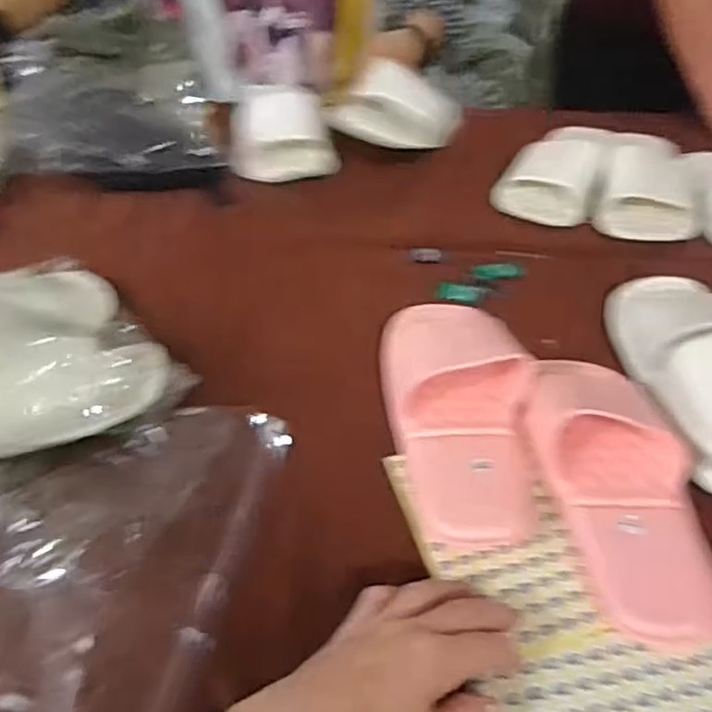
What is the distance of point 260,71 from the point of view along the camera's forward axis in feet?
3.460

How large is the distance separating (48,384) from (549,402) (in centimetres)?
36.5

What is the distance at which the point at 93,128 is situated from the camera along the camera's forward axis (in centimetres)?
73.3

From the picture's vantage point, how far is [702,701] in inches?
14.29

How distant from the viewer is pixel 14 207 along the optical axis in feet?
2.417

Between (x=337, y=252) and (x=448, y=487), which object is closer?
(x=448, y=487)

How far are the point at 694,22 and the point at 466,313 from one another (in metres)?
0.618

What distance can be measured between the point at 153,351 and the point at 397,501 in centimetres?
22.8

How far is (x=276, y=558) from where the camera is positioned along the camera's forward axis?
415 millimetres

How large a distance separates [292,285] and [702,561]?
0.415 meters

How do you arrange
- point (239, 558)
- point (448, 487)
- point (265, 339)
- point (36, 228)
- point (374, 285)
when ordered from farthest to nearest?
point (36, 228)
point (374, 285)
point (265, 339)
point (448, 487)
point (239, 558)

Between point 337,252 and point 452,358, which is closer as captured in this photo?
point 452,358

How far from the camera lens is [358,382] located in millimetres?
553

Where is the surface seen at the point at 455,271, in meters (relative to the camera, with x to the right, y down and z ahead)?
(0.100, -0.085, 0.666)

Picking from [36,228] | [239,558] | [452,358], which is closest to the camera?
[239,558]

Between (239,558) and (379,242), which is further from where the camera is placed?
(379,242)

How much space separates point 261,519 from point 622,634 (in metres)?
0.233

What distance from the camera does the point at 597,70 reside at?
1119 mm

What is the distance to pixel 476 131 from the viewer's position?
843mm

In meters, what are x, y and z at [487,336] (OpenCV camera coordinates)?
(0.106, -0.016, 0.530)

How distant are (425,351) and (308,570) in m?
0.201

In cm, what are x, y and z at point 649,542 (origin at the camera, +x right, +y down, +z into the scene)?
(19.5, 12.4, 43.9)

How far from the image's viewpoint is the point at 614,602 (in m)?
0.425
